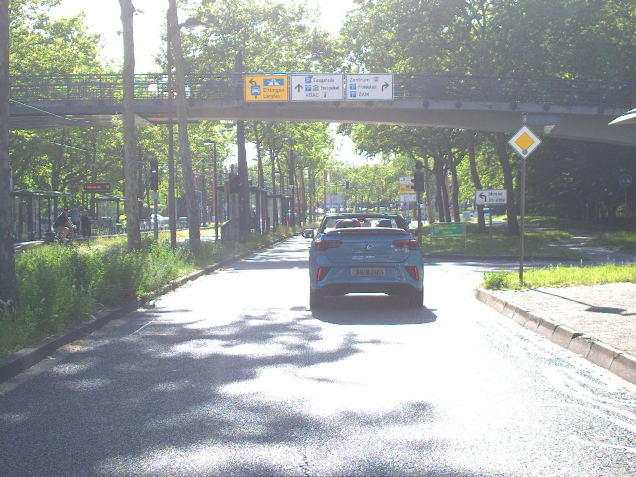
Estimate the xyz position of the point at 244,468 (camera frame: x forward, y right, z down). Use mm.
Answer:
(7963, -430, 1337)

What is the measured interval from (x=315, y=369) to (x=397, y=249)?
722 centimetres

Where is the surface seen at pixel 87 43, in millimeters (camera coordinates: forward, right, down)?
(64274, -10877, -9147)

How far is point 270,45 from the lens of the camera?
61.2 m

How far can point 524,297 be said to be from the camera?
20.6m

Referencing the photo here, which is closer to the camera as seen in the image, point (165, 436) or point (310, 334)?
point (165, 436)

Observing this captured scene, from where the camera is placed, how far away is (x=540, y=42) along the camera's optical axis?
187ft

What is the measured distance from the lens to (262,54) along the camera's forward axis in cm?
6039

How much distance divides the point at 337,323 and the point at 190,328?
6.63 feet

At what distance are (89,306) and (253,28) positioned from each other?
45.4 meters

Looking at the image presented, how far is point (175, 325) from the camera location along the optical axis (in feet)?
59.2

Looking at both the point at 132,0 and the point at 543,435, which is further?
the point at 132,0

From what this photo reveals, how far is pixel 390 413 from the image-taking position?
1015 cm

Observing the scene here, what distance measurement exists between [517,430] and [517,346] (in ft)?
19.2

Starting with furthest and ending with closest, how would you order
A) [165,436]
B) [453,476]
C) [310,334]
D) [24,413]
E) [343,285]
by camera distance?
[343,285] > [310,334] > [24,413] > [165,436] > [453,476]

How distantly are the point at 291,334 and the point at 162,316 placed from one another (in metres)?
3.55

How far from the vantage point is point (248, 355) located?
14.2 metres

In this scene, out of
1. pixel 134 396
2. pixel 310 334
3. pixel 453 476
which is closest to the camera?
pixel 453 476

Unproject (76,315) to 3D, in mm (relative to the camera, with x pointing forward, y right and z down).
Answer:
(15927, -2825, 892)

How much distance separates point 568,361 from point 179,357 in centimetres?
401

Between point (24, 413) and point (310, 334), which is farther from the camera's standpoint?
point (310, 334)

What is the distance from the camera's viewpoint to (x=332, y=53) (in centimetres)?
6089

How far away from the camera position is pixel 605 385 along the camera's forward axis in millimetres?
12043
